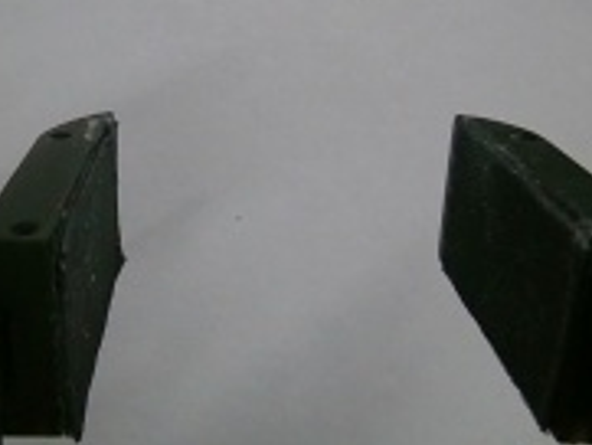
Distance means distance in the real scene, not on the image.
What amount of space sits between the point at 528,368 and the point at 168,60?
109mm

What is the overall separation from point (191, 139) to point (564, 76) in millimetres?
119

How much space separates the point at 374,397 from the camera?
6.27 inches

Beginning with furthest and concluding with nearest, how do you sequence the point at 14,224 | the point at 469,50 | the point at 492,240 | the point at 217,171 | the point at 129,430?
the point at 469,50 → the point at 217,171 → the point at 129,430 → the point at 492,240 → the point at 14,224

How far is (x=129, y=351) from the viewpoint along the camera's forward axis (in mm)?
140

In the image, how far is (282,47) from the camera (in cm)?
17.7

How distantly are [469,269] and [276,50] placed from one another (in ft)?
0.308

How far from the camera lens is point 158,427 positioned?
0.454 ft

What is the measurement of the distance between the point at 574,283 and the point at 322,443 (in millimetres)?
86

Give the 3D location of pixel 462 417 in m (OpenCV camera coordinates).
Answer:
(0.036, 0.043, 0.167)

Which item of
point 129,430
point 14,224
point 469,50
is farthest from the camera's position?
point 469,50

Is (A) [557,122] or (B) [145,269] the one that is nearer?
(B) [145,269]

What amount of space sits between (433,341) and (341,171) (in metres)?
0.044

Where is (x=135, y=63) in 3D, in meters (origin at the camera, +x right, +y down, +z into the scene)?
(-0.037, -0.037, 0.159)

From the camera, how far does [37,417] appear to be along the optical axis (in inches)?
3.00

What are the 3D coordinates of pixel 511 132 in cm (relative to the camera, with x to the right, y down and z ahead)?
(2.9, -1.2, 9.9)

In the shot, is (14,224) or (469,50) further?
(469,50)

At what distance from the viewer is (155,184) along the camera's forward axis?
0.152m

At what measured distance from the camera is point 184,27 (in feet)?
0.548

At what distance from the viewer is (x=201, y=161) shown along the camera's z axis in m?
0.158

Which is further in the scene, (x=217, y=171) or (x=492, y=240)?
(x=217, y=171)

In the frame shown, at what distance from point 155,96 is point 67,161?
7.5cm

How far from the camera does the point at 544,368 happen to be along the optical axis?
0.084 m
